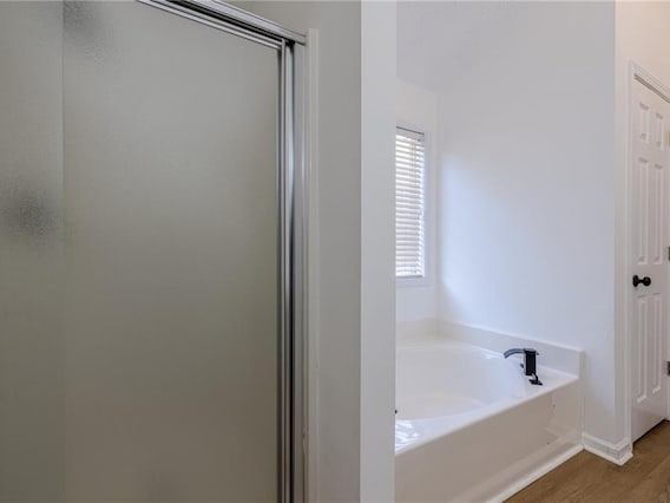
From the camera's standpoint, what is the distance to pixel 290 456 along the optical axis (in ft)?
3.76

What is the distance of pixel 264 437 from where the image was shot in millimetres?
1118

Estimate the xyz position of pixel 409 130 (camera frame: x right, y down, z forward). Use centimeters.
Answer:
(54, -87, 269)

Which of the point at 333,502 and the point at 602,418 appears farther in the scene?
the point at 602,418

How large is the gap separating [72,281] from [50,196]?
0.64ft

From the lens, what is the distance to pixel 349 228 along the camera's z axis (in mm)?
1014

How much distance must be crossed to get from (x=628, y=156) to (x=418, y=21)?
55.1 inches

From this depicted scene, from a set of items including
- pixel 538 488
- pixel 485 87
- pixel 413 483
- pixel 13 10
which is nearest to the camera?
pixel 13 10

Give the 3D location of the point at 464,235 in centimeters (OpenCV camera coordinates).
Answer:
(93, -12, 270)

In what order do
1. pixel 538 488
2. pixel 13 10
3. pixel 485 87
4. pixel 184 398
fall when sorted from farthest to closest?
pixel 485 87 > pixel 538 488 > pixel 184 398 > pixel 13 10

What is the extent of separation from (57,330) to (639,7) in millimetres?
3027

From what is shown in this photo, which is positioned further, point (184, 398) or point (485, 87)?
point (485, 87)

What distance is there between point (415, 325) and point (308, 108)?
203 centimetres

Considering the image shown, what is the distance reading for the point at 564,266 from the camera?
2171 mm

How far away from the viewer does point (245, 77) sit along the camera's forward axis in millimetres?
1060

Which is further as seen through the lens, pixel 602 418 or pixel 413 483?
pixel 602 418

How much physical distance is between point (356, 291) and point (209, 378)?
476mm

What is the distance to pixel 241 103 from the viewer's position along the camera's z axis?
1.05m

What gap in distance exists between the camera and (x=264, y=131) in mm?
1098

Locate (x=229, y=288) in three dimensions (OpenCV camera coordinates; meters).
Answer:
(-0.30, 0.11, 1.04)

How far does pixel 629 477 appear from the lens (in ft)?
6.03

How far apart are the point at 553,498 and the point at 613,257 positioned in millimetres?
1193

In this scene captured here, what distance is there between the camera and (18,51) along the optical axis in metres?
0.74
